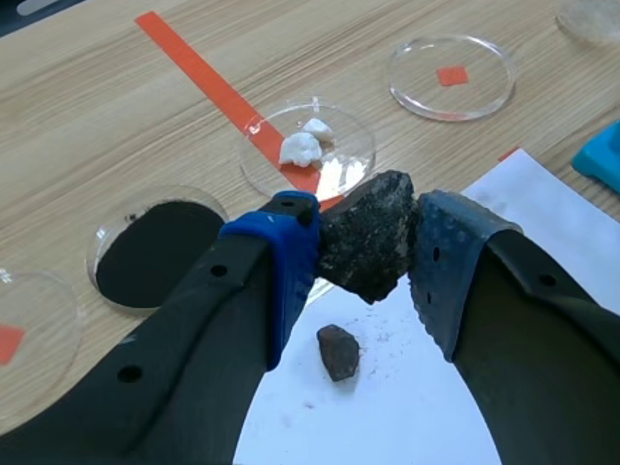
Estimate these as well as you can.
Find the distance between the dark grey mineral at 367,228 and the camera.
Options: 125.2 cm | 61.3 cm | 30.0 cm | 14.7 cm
14.7 cm
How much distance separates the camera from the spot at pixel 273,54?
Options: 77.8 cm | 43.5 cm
43.5 cm
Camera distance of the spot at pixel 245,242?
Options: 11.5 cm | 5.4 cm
11.5 cm
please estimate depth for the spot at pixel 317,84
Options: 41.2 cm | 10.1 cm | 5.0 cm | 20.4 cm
41.2 cm
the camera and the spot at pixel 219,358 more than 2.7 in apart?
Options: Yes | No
Yes
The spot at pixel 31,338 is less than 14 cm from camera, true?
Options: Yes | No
No
